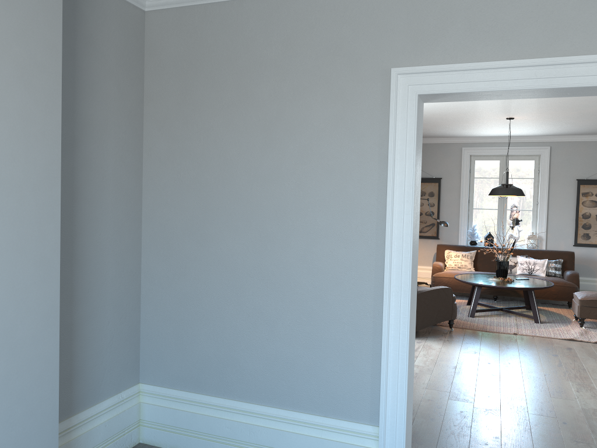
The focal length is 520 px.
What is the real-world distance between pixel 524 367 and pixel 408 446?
265 cm

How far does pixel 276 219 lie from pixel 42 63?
1359 millimetres

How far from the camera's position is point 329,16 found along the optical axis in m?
2.74

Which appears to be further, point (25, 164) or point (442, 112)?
point (442, 112)

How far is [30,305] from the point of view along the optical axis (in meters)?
2.12

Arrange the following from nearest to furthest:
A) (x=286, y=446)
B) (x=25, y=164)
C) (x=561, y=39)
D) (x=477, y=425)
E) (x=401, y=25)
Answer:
1. (x=25, y=164)
2. (x=561, y=39)
3. (x=401, y=25)
4. (x=286, y=446)
5. (x=477, y=425)

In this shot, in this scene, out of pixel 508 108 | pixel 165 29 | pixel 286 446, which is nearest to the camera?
pixel 286 446

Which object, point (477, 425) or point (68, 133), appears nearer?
point (68, 133)

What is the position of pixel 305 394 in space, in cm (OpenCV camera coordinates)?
(4, 96, 285)

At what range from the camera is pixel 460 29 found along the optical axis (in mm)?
2508

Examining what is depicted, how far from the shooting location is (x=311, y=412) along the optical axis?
9.32 feet

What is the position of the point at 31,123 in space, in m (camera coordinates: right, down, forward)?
(-1.08, -0.39, 2.09)

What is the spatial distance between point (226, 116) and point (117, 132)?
2.07 feet

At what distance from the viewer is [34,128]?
6.91ft

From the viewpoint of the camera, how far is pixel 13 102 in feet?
6.60

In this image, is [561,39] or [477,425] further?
[477,425]

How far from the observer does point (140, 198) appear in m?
3.18

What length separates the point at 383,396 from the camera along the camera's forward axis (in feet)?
8.71

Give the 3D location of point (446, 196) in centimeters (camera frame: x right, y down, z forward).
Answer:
(273, -44, 951)

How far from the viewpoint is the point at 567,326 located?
660cm

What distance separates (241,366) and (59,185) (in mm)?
1426

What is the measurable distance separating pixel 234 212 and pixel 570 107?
16.8 ft

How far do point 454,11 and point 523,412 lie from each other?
2914 millimetres
